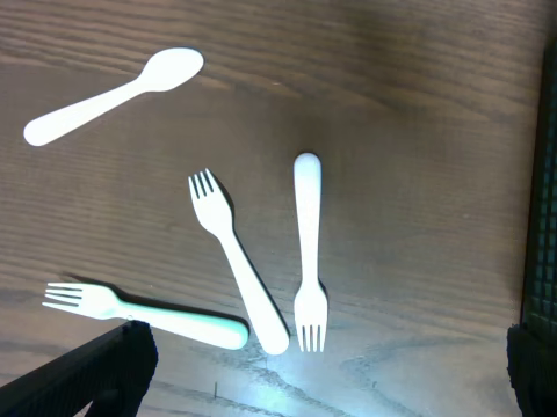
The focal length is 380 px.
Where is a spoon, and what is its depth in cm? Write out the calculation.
Position in the image: (174, 64)
Edges: (26, 140), (199, 53)
Apparent span = sqrt((199 - 26)^2 + (140 - 53)^2) = 194 px
True span ≈ 16.2 cm
Distance from the camera = focal length * true span / apparent span = 380 * 16.2 / 194 = 31.7 cm
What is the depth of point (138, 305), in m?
0.30
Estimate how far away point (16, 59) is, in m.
0.32
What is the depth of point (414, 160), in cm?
31.5
